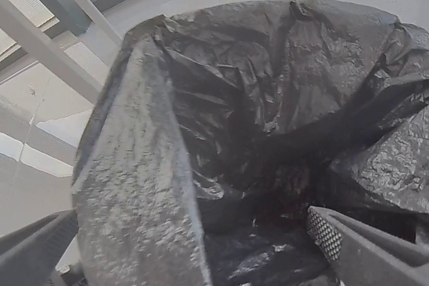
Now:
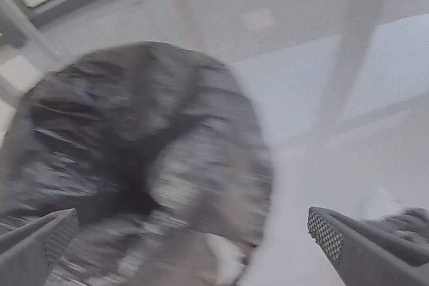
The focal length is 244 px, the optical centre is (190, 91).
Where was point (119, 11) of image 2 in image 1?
out of view
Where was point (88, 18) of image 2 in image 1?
[152, 1]
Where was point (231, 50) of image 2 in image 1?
hidden
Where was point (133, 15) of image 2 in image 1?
out of view
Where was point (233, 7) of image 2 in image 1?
out of view
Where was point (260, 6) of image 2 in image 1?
out of view
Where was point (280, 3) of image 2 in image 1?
out of view
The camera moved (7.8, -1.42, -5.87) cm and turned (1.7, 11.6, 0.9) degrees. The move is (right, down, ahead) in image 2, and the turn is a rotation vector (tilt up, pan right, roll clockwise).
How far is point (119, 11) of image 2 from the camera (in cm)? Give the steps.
Match in image 1: out of view, so can't triangulate
Depth by eye: about 78.9 cm
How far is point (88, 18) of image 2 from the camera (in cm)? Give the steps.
Match in image 1: (152, 1)
Lens distortion: too large to triangulate
Depth by eye: about 83.6 cm
